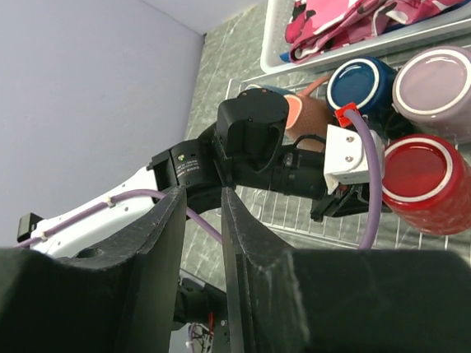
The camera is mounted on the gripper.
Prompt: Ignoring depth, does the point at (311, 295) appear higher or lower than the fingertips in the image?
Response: lower

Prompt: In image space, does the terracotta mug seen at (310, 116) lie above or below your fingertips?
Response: above

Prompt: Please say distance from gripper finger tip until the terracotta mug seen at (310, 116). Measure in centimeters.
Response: 33.8 centimeters

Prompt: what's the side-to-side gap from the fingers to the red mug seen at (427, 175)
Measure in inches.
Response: right: 8.5 inches

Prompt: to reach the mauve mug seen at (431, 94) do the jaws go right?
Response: yep

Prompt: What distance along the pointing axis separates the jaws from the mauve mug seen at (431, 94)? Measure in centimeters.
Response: 17.9 centimeters

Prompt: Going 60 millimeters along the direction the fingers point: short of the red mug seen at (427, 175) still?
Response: yep

